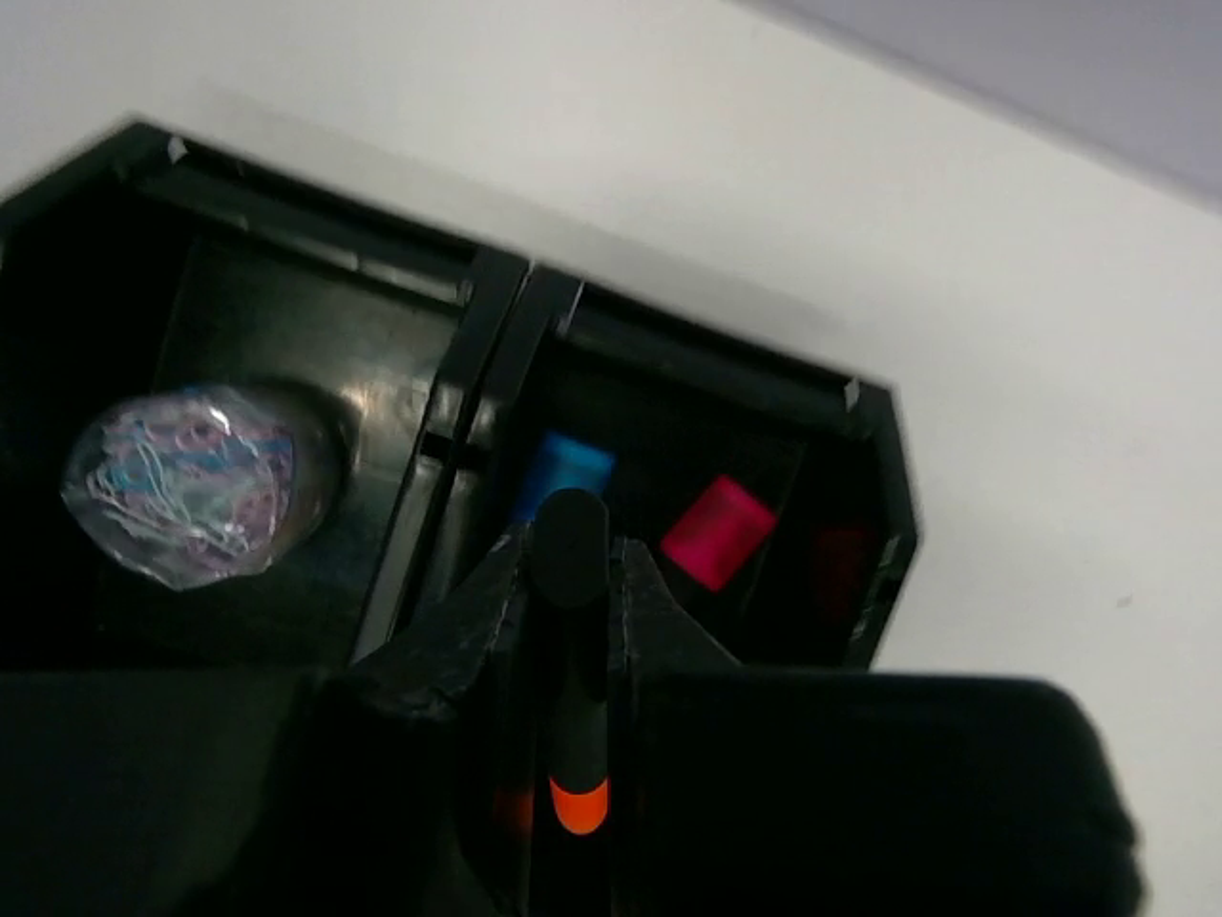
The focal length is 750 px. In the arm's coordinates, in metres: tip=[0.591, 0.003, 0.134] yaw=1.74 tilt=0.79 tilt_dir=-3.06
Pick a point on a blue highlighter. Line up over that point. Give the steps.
Blue highlighter: at (566, 463)
Where the gripper would land: (580, 549)
Error right in the picture: about 0.001 m
Error up in the picture: about 0.009 m
Picture right, in the arm's axes = (cos(yaw), sin(yaw)) = (cos(1.74), sin(1.74)) = (-0.168, 0.986)
Picture up, in the arm's axes = (-sin(yaw), cos(yaw)) = (-0.986, -0.168)
Move = error right * picture right + error up * picture up = 0.001 * (-0.168, 0.986) + 0.009 * (-0.986, -0.168) = (-0.009, -0.001) m
New position = tip + move = (0.591, 0.003) + (-0.009, -0.001) = (0.582, 0.002) m
Distance to move = sqrt((-0.009)^2 + (-0.001)^2) = 0.009 m
Already lined up (within 0.02 m)? 0.009 < 0.02, so yes
